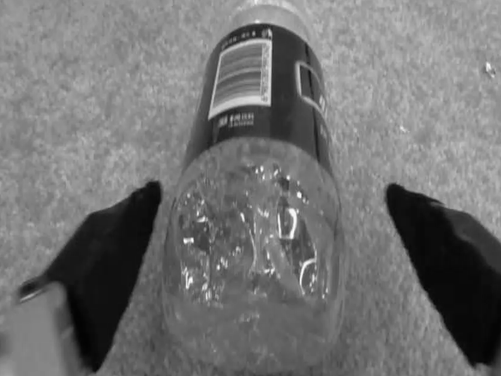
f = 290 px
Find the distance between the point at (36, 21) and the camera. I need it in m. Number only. 0.191
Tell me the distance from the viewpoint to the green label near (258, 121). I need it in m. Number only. 0.086
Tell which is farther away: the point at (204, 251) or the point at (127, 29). point at (127, 29)
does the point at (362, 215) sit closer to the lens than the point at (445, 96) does yes
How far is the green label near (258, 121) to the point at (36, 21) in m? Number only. 0.188
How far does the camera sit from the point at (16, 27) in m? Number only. 0.186
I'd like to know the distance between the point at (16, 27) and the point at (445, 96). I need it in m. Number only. 0.290
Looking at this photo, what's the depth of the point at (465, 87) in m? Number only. 0.213
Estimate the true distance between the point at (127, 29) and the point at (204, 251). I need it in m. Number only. 0.163
